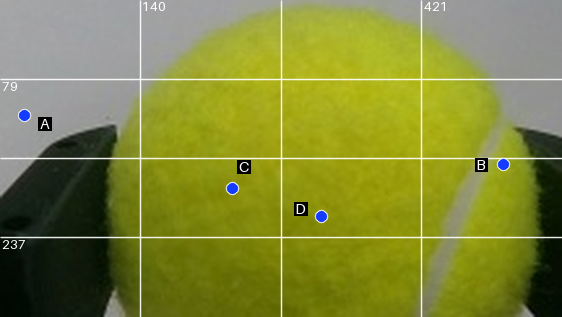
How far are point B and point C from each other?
3.8 centimetres
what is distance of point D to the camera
7.3 centimetres
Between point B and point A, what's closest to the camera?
point B
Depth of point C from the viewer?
7.6 centimetres
